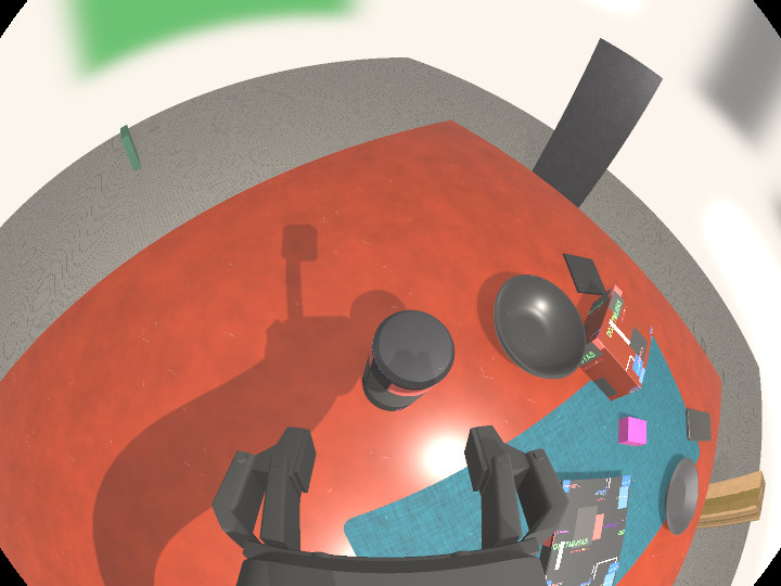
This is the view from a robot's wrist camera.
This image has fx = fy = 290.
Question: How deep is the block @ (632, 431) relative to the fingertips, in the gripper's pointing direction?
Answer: Approximately 11.9 cm.

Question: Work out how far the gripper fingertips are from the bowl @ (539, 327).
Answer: 36.1 cm in a straight line.

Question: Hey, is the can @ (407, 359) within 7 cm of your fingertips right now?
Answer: No.

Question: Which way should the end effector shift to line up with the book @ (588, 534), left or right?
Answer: Looks like right.

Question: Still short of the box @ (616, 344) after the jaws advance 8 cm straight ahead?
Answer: Yes.

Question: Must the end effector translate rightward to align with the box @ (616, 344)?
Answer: Yes.

